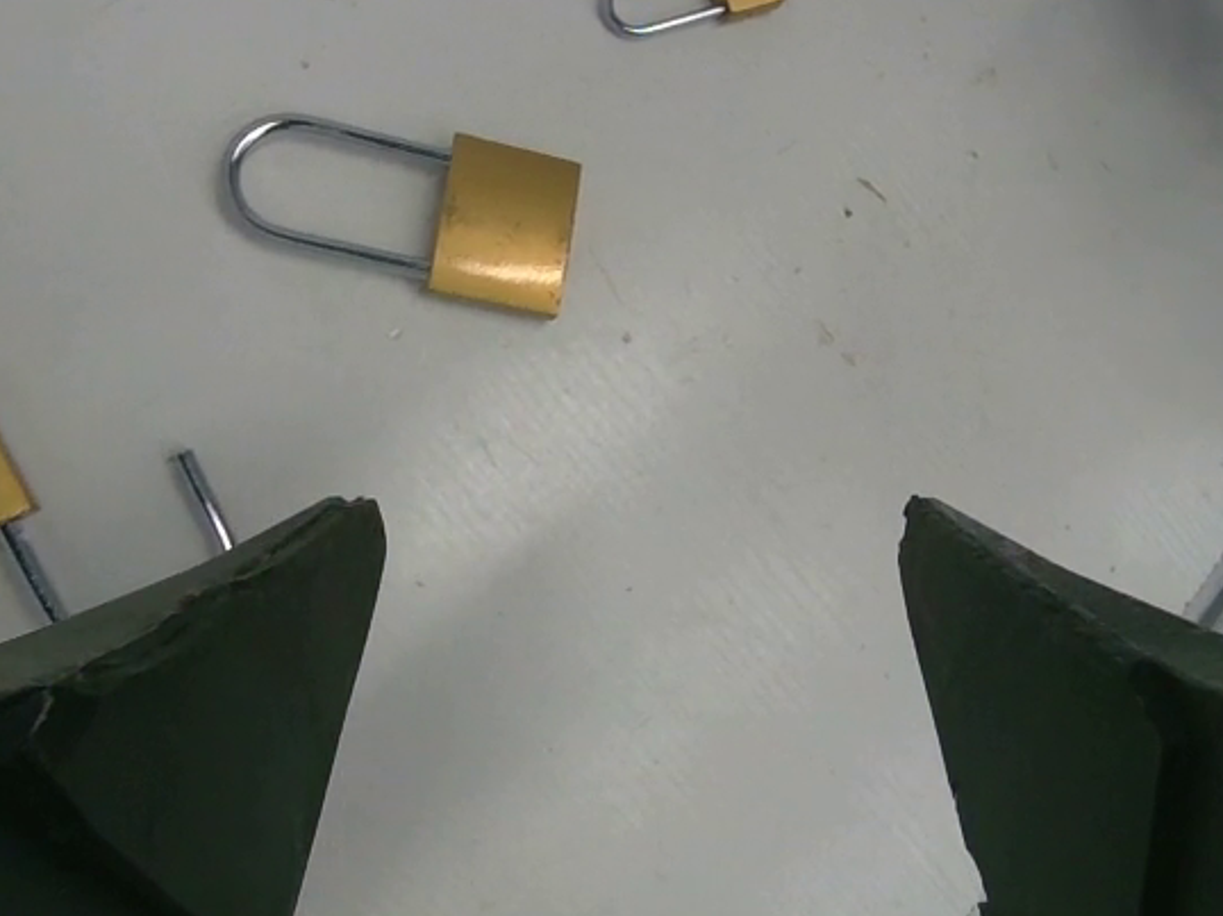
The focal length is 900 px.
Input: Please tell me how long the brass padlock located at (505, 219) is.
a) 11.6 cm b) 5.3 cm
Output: a
